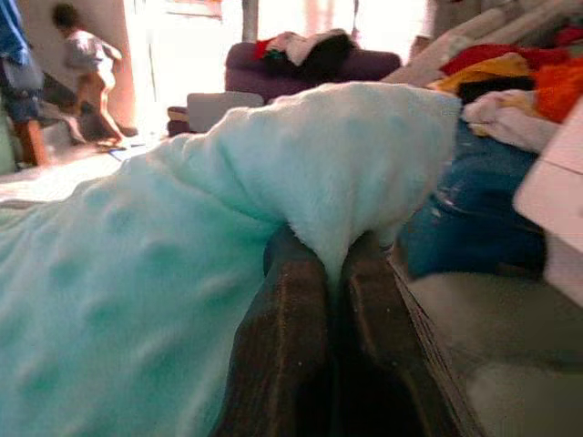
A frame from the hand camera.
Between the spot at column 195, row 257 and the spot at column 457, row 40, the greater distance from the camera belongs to the spot at column 457, row 40.
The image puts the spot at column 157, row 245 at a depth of 0.098 metres.
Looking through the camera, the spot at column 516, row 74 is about 0.905 metres away.
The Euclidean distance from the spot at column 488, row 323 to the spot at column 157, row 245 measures 0.525 metres.
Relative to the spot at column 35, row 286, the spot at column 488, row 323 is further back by 0.405 metres.
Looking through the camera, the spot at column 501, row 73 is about 0.909 metres away.
